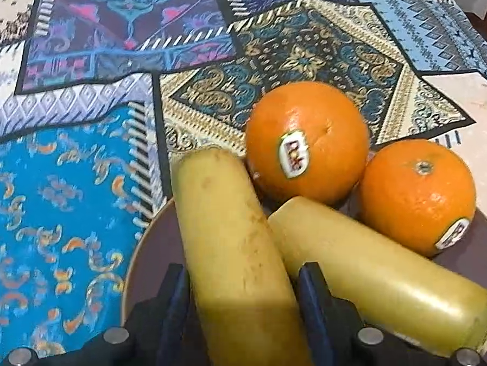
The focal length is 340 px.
In image coordinates, must the cloth at (8, 201) move up or down to reach the orange at (307, 135)?
[A] down [B] up
-> B
To end up at the cloth at (8, 201), should the orange at (307, 135) be nudged left or right?
[A] left [B] right
-> A
Is the orange at (307, 135) too broad to fit between fingers with a 4cm opening?
[A] No [B] Yes
-> B
